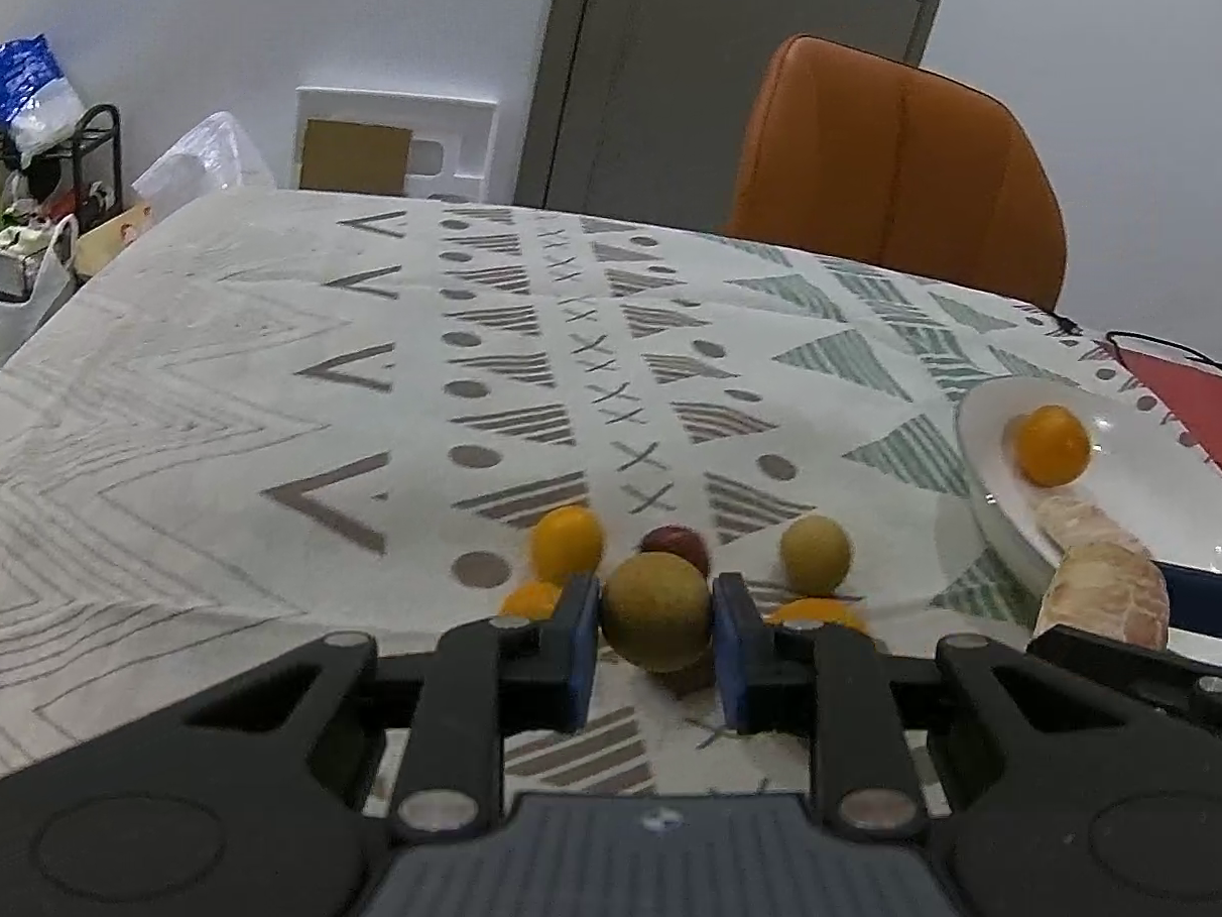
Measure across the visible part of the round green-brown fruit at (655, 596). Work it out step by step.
Physical size: about 2.5 cm
Edges: (654, 674), (657, 552)
Size in the image = sqrt((657 - 654)^2 + (674 - 552)^2) = 122 px
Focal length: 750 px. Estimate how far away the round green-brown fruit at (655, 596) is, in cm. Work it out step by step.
Distance = focal length * physical size / size in the image = 750 * 2.5 / 122 = 15.4 cm
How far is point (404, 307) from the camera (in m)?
0.351
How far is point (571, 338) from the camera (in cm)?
36.3
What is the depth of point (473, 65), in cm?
147.9
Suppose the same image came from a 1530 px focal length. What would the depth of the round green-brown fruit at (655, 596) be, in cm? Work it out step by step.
Distance = focal length * physical size / size in the image = 1530 * 2.5 / 122 = 31.4 cm
